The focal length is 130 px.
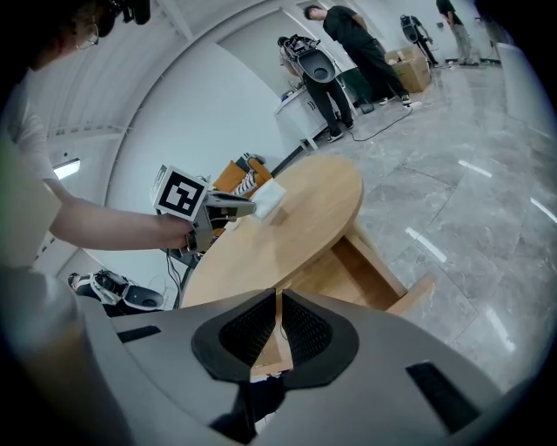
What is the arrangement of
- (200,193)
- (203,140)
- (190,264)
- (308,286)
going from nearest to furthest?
1. (200,193)
2. (308,286)
3. (203,140)
4. (190,264)

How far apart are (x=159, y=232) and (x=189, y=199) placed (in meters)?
0.081

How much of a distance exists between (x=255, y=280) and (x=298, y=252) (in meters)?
0.125

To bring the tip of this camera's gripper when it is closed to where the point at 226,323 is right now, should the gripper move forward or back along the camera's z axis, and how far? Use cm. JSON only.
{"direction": "back", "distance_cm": 4.5}

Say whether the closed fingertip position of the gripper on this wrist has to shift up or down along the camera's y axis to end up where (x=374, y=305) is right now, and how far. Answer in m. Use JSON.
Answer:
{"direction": "down", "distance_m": 0.098}

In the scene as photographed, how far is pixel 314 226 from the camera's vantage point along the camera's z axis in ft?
0.847

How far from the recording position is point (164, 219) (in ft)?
0.570

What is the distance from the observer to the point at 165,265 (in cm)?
240.9

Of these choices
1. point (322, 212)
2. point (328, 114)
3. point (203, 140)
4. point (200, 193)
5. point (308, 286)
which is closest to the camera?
point (200, 193)

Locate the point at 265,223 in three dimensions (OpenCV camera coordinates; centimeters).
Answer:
(-4.9, -0.3, 41.5)

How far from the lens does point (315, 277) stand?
0.998 feet

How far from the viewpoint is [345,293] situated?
242mm

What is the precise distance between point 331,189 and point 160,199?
32.1 centimetres

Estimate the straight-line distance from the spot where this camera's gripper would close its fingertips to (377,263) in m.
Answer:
0.180

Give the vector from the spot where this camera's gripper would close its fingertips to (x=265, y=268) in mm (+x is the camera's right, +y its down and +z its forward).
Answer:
(-26, 46, 180)

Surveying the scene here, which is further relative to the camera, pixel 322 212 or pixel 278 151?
pixel 278 151

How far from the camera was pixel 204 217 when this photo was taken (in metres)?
0.200

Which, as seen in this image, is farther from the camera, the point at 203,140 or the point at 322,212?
the point at 203,140

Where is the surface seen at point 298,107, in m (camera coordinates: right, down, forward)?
(0.234, -1.546, 1.398)

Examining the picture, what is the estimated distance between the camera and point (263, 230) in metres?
0.398

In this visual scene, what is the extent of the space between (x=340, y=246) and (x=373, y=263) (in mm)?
119

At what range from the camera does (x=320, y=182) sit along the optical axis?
0.333m

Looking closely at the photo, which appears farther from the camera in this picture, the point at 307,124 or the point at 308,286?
the point at 307,124

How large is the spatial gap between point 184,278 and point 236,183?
258.9 centimetres

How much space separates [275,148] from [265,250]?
2195 millimetres

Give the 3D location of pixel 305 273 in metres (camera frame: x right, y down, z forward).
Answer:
(0.066, 0.125, 0.325)

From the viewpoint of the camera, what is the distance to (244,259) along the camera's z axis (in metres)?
0.375
